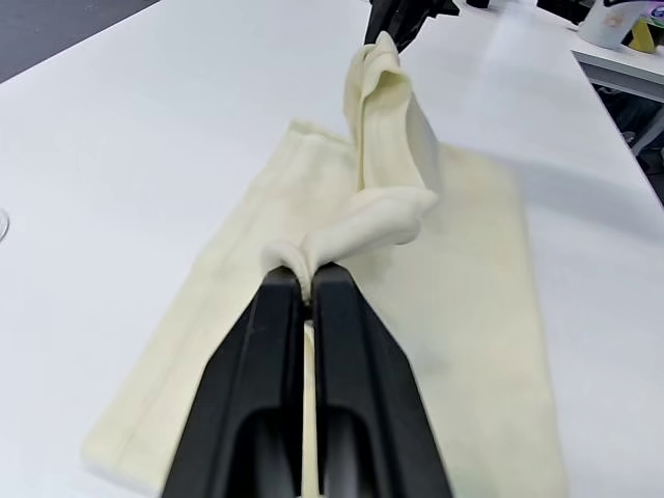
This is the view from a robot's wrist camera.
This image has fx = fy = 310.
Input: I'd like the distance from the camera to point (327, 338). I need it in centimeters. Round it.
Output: About 6 cm
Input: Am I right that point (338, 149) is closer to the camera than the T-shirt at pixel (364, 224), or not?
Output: Nope
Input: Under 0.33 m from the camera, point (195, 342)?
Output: Yep
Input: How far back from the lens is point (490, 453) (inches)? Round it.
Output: About 7 in
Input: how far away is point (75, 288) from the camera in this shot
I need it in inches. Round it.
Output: About 8 in
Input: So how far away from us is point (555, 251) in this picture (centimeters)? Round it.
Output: About 27 cm
